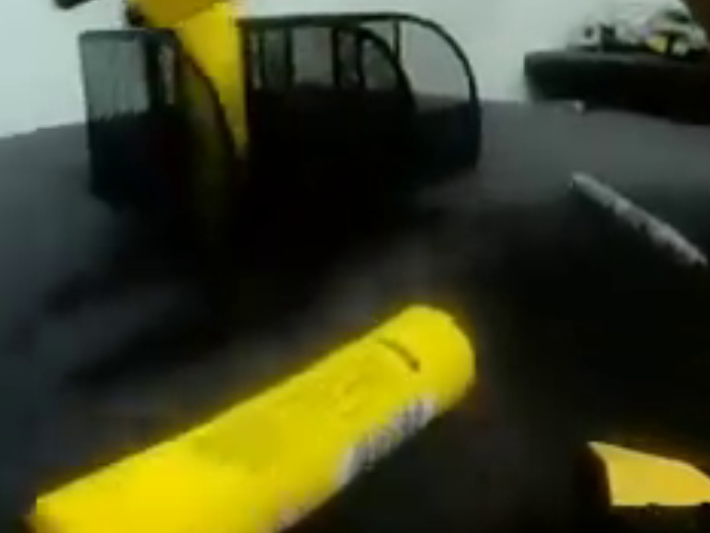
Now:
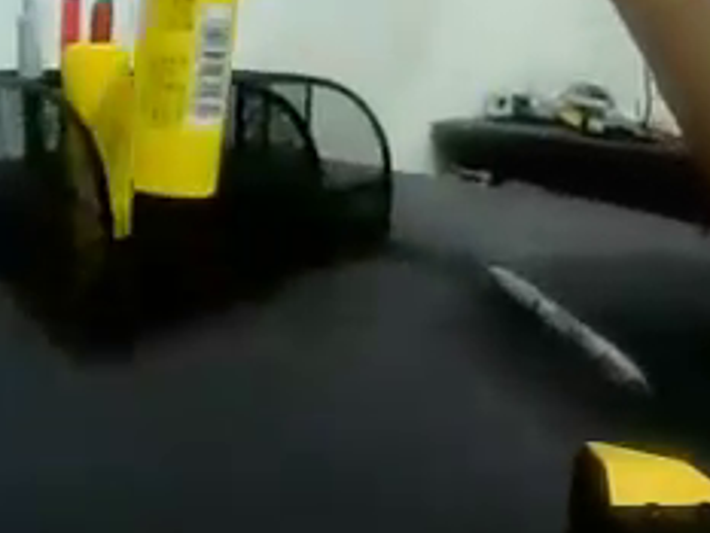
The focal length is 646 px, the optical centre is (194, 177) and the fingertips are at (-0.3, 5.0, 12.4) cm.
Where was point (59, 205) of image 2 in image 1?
[184, 154]
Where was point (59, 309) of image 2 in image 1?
[186, 252]
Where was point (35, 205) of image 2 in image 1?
[159, 156]
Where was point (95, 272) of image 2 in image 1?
[219, 215]
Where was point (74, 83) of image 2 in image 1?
[189, 36]
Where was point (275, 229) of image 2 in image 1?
[372, 162]
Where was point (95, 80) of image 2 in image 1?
[207, 32]
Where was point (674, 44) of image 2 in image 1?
out of view
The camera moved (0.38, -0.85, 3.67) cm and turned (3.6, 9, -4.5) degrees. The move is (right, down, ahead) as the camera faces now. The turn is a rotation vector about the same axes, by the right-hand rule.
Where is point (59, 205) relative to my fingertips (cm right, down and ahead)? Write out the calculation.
Match in image 1: (184, 154)
Lens distortion: too large to triangulate
Depth by eye ≈ 27.7 cm
Right of the camera = (x − centre x) × depth ÷ focal length = (59 − 194) × 27.7 ÷ 646 = -5.8 cm
Down from the camera = (y − centre y) × depth ÷ focal length = (205 − 177) × 27.7 ÷ 646 = 1.2 cm
From the fingertips = (right, down, depth) − fingertips = (-5.8, 1.2, 27.7) − (-0.3, 5.0, 12.4) = (-5.5, -3.8, 15.3) cm
Would the fingertips close on that exact spot? no
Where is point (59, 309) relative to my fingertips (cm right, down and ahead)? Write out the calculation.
Match in image 1: (186, 252)
Lens distortion: too large to triangulate
Depth by eye ≈ 27.1 cm
Right of the camera ≈ -5.8 cm
Down from the camera ≈ 5.7 cm
From the fingertips = (right, down, depth) − fingertips = (-5.8, 5.7, 27.1) − (-0.3, 5.0, 12.4) = (-5.5, 0.7, 14.7) cm
Would the fingertips close on that exact spot? no
